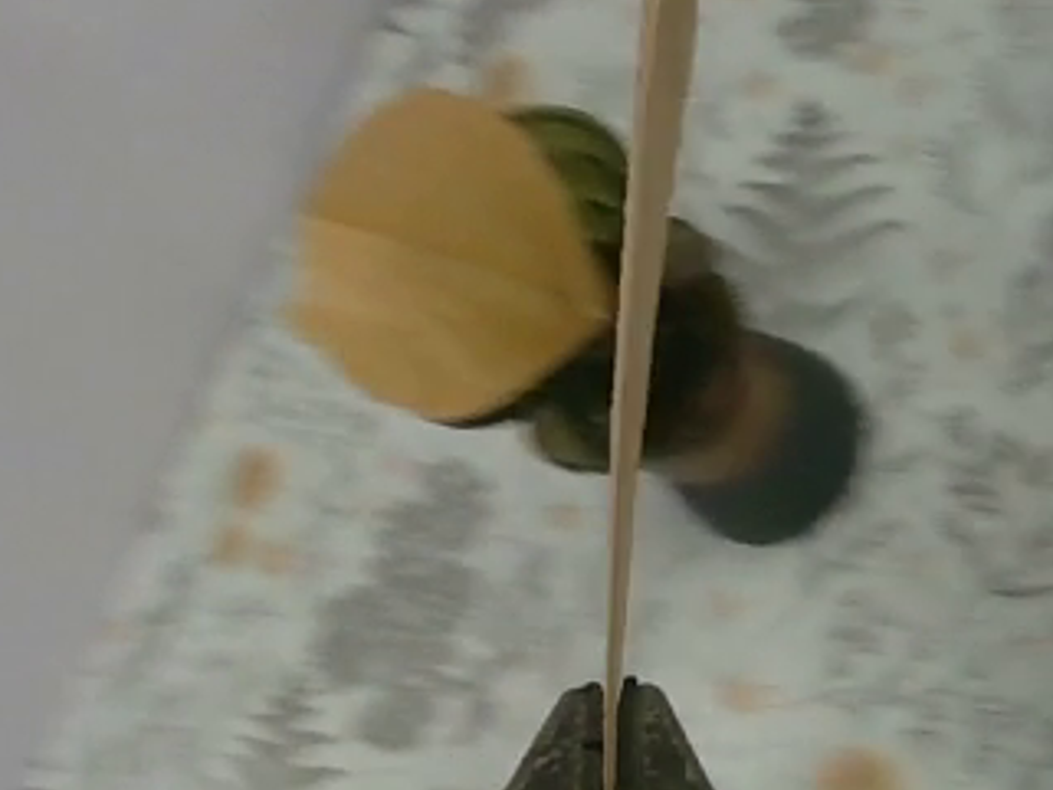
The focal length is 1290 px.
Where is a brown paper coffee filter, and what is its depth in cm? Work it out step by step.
Position in the image: (457, 286)
Edges: (340, 369), (546, 163)
Apparent span = sqrt((546 - 340)^2 + (369 - 163)^2) = 291 px
Actual span: about 9.0 cm
Distance = focal length * actual span / apparent span = 1290 * 9.0 / 291 = 39.9 cm
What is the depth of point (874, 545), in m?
0.540
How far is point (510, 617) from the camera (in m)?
0.629
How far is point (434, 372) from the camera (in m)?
0.398
